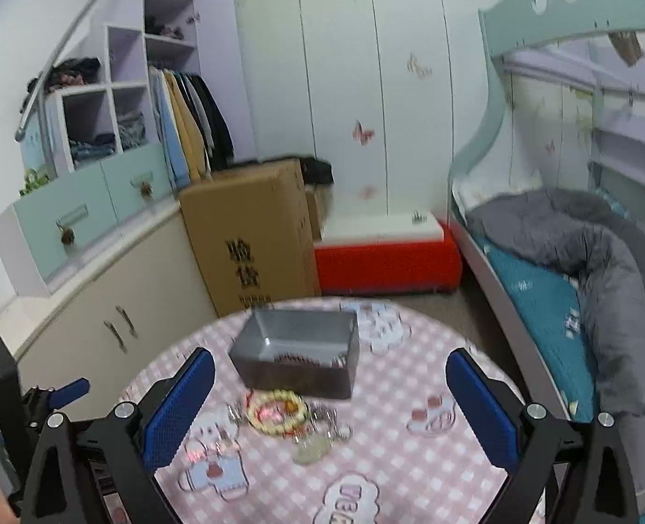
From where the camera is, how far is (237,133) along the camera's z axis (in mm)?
1451

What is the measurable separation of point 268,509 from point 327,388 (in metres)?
0.155

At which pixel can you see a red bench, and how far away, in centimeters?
(386, 260), 142.5 centimeters

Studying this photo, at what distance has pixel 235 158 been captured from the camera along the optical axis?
1512mm

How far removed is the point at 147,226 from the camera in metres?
0.906

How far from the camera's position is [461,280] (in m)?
1.602

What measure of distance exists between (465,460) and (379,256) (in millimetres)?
1235

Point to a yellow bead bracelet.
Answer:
(276,411)

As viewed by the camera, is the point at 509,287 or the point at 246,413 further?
the point at 509,287

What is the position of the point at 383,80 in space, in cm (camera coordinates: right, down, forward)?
(31.8, -97.5, 130.0)

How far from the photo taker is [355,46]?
1.218 metres

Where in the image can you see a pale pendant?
[310, 451]

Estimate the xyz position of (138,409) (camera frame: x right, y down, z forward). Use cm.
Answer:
(-5.4, 4.3, 6.3)

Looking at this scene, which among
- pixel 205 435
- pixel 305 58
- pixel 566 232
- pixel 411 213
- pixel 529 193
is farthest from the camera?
pixel 411 213

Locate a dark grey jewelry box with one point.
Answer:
(300, 356)

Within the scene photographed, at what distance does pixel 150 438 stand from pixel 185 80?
1528mm

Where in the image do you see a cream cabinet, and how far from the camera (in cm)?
(97, 330), 61.3 cm

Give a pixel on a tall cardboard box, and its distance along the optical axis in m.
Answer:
(246, 237), 1.053 m

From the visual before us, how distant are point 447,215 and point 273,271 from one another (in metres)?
1.117

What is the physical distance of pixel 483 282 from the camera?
1.118 meters

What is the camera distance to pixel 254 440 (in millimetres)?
275

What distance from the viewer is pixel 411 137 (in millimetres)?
1437

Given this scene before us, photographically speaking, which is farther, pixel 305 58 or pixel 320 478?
pixel 305 58
